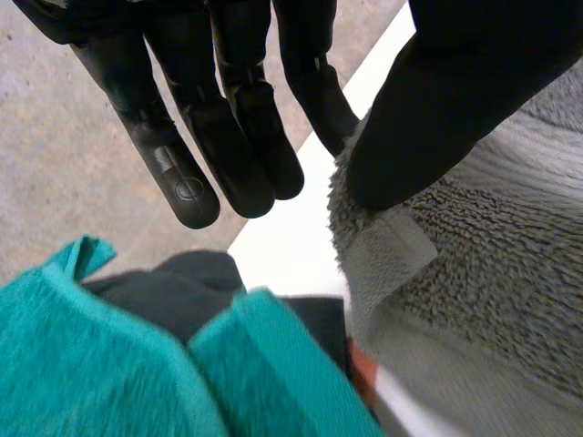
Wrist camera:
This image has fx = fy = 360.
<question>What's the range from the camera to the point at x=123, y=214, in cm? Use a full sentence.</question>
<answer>The camera is separated from the point at x=123, y=214 by 50.7 cm.</answer>
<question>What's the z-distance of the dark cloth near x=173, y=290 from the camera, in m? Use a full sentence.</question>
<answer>The dark cloth near x=173, y=290 sits 0.157 m from the camera.</answer>
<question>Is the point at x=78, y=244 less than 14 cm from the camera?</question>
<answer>no</answer>
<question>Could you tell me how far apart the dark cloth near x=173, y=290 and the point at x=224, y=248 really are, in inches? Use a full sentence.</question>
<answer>The estimated distance from the point at x=224, y=248 to the dark cloth near x=173, y=290 is 16.1 in.</answer>
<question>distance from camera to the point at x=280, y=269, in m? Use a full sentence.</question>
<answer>In this image, the depth of the point at x=280, y=269 is roughly 0.361 m.</answer>
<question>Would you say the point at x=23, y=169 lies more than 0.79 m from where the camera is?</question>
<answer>no</answer>
